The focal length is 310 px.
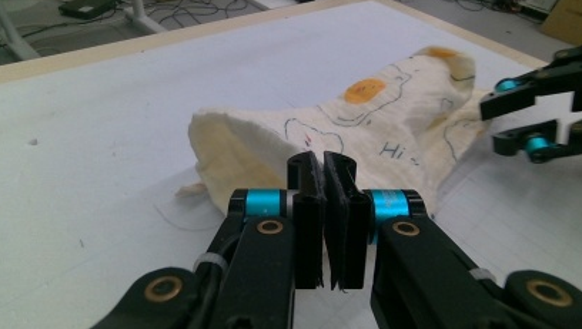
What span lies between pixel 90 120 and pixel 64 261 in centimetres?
12.3

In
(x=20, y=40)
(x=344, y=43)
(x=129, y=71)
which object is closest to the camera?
(x=129, y=71)

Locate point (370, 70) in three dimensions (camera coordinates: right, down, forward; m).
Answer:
(0.090, -0.107, 0.350)

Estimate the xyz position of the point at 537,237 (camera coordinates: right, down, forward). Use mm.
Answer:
(168, 50, 211)

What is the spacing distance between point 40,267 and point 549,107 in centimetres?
46.7

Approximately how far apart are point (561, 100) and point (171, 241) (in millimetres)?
434

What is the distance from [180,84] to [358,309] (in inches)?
9.55

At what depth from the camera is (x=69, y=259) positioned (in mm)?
165

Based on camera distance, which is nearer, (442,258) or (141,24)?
(442,258)

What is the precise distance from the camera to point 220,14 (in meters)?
2.01

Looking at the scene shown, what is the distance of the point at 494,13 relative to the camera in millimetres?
2658

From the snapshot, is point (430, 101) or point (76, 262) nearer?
point (76, 262)

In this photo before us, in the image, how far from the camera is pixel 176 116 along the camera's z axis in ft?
0.85

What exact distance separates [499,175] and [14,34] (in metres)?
1.89

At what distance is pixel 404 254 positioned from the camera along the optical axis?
0.206ft

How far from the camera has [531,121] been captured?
31.4cm

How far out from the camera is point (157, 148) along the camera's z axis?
0.23m

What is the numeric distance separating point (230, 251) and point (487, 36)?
2.79 metres

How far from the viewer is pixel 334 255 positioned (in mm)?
85

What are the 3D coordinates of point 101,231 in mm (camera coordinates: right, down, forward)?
(-110, 39, 179)

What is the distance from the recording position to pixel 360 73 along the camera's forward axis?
0.34 metres

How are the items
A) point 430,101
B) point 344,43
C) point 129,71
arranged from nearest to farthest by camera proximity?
point 430,101 → point 129,71 → point 344,43
